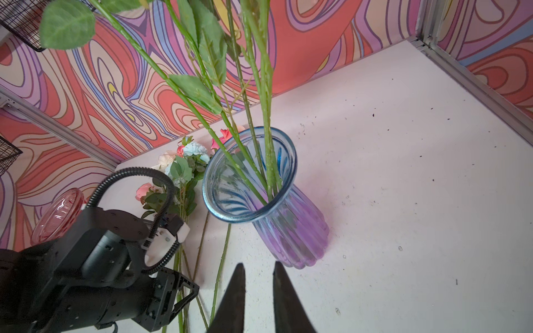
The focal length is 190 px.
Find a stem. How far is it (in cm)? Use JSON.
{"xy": [217, 282], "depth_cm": 36.0}
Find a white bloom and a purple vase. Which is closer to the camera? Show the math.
White bloom: pixel (193, 148), depth ≈ 50.5 cm
Purple vase: pixel (289, 223), depth ≈ 22.0 cm
Comparison: 22.0 < 50.5
Closer to the camera: purple vase
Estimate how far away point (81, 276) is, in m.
0.188
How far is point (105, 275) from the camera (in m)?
0.197
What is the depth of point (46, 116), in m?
0.679
